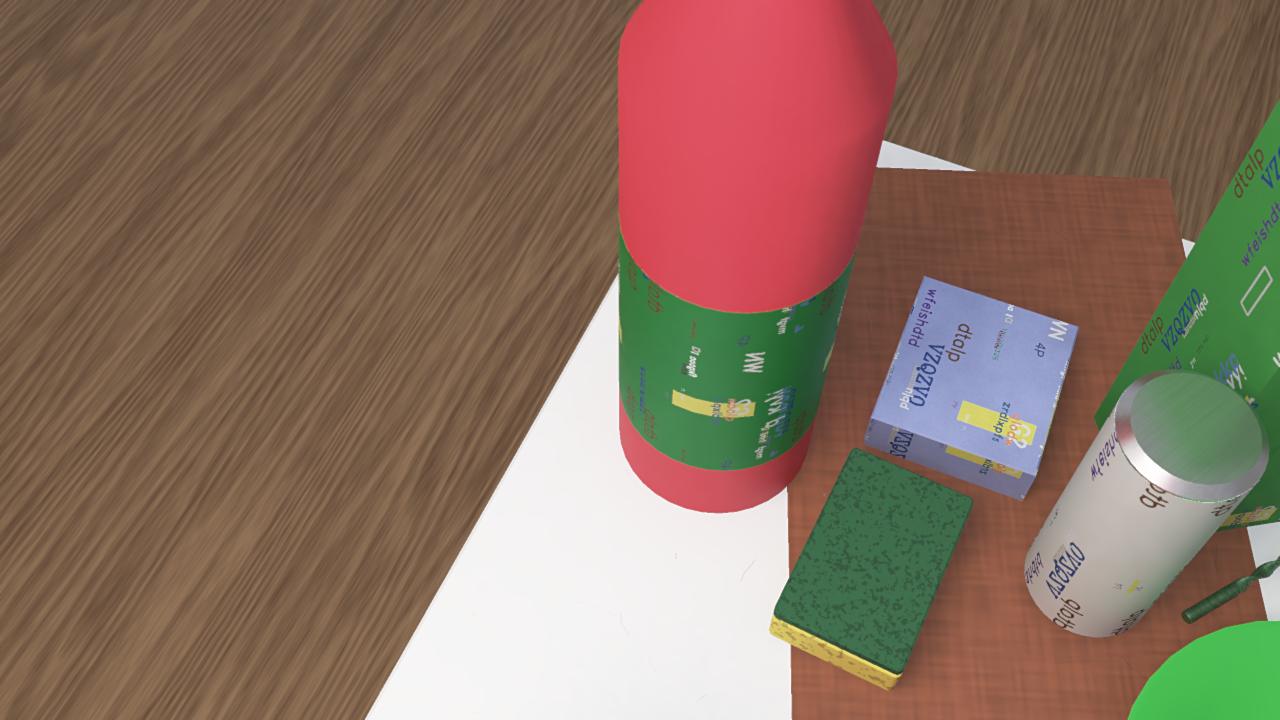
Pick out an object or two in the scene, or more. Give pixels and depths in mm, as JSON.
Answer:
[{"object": "can", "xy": [1144, 500], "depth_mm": 467}, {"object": "sponge", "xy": [871, 568], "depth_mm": 552}]

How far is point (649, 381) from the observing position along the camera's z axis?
20.71 inches

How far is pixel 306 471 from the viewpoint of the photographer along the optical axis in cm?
147.7

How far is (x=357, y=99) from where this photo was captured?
1.781 meters

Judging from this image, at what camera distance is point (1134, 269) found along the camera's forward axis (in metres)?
0.670

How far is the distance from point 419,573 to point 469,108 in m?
0.666

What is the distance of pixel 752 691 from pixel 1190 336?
225 mm

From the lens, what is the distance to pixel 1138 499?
0.469m

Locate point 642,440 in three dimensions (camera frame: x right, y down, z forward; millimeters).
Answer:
(1, 34, 570)

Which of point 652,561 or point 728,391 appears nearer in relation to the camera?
point 728,391

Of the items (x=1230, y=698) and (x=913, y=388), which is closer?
(x=1230, y=698)

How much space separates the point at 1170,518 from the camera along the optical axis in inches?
18.40

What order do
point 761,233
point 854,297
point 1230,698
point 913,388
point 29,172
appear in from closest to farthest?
point 761,233
point 1230,698
point 913,388
point 854,297
point 29,172

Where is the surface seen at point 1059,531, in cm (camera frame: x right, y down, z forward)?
(16.6, 6.8, 52.8)

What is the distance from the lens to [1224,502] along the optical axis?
1.497 feet

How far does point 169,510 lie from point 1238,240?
48.25 inches

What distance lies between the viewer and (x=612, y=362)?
63.7 centimetres

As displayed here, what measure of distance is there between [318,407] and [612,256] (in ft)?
1.304
